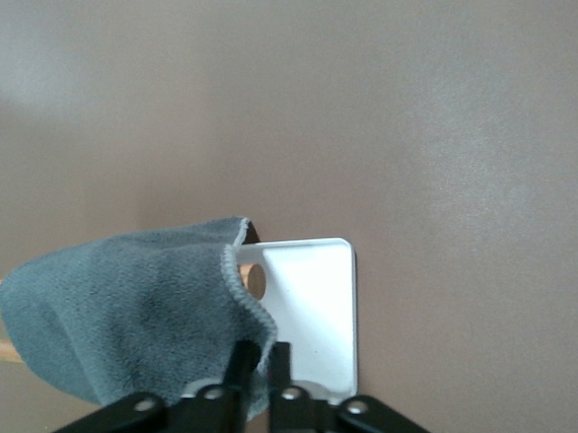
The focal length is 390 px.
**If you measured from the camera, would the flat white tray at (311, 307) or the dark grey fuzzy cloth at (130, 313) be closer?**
dark grey fuzzy cloth

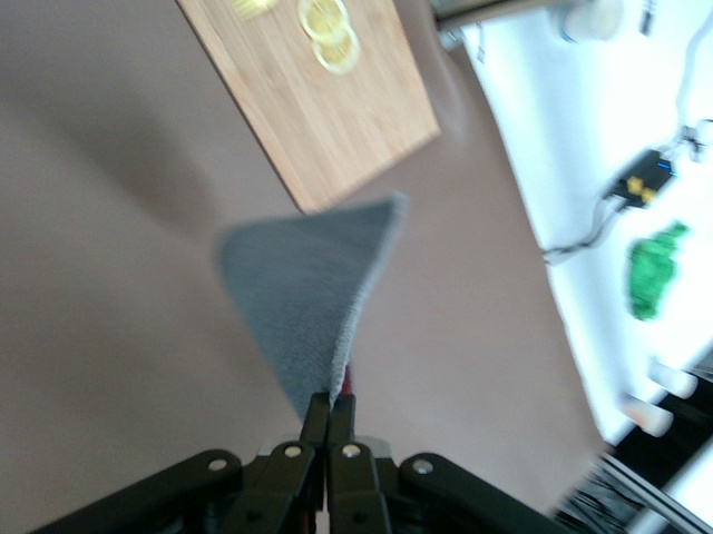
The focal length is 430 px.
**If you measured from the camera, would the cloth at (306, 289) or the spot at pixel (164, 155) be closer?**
cloth at (306, 289)

